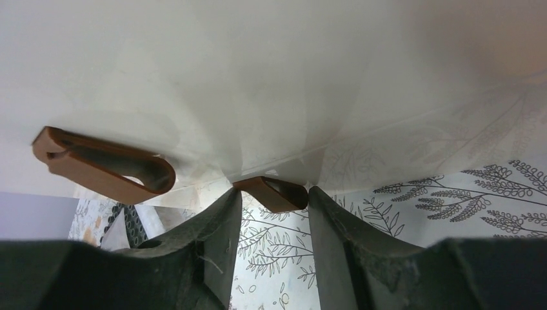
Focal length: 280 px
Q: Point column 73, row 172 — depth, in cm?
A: Roughly 8.0 centimeters from the viewpoint.
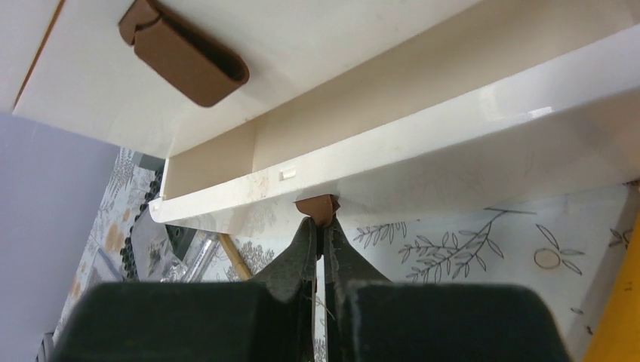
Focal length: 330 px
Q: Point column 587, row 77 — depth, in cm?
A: Roughly 7.1 centimeters from the viewpoint.
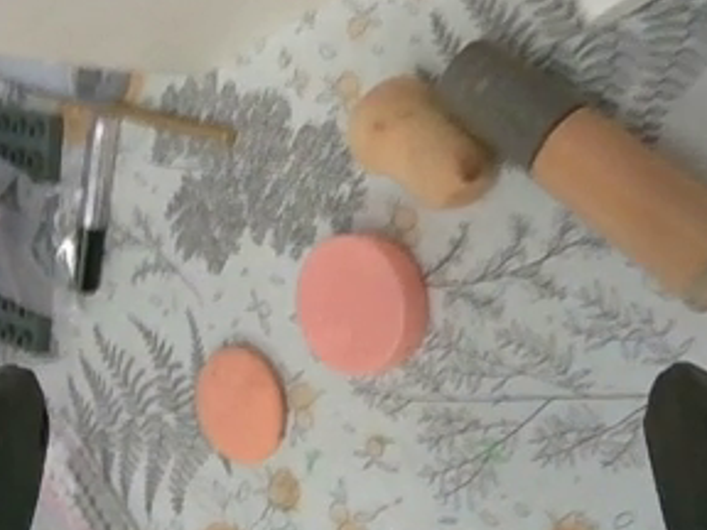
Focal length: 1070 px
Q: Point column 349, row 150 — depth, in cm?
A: Roughly 43.0 centimeters from the viewpoint.
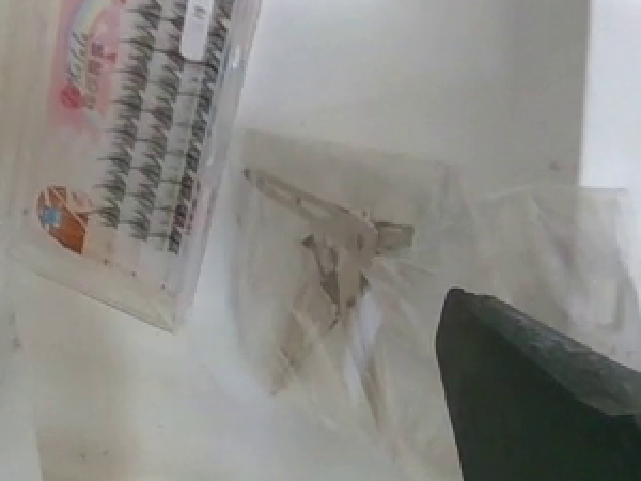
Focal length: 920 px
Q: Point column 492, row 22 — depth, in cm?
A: Roughly 21.1 centimeters from the viewpoint.
